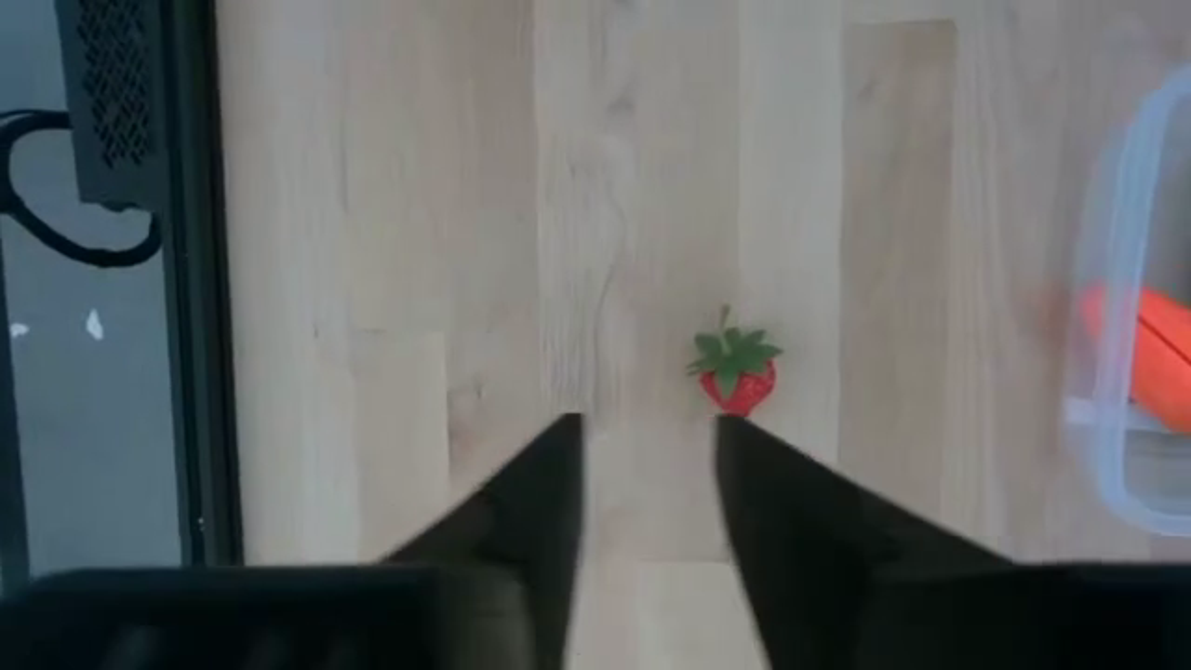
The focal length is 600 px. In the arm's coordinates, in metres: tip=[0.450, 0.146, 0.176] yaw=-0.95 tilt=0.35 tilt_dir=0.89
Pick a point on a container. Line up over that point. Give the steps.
Container: pixel (1136, 235)
Spot straight below the gripper: (660, 375)
Gap right in the image ≈ 0.181 m
Gap up in the image ≈ 0.056 m
Image right, in the arm's axes = (cos(yaw), sin(yaw)) = (cos(-0.95), sin(-0.95)) = (0.582, -0.813)
Image up, in the arm's axes = (-sin(yaw), cos(yaw)) = (0.813, 0.582)
Move = gap right × image right + gap up × image up = 0.181 × (0.582, -0.813) + 0.056 × (0.813, 0.582) = (0.151, -0.115) m
Target = tip + move = (0.450, 0.146) + (0.151, -0.115) = (0.601, 0.031) m
Distance to move = √(0.151² + (-0.115)²) = 0.190 m
Lined up already (within 0.02 m)? 0.190 ≥ 0.02, so no
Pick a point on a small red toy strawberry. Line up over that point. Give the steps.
Small red toy strawberry: pixel (734, 369)
Spot straight below the gripper: (660, 375)
Gap right in the image ≈ 0.032 m
Gap up in the image ≈ 0.005 m
Image right, in the arm's axes = (cos(yaw), sin(yaw)) = (cos(-0.95), sin(-0.95)) = (0.582, -0.813)
Image up, in the arm's axes = (-sin(yaw), cos(yaw)) = (0.813, 0.582)
Move = gap right × image right + gap up × image up = 0.032 × (0.582, -0.813) + 0.005 × (0.813, 0.582) = (0.023, -0.023) m
Target = tip + move = (0.450, 0.146) + (0.023, -0.023) = (0.473, 0.123) m
Distance to move = √(0.023² + (-0.023)²) = 0.033 m
Lined up already (within 0.02 m)? 0.033 ≥ 0.02, so no
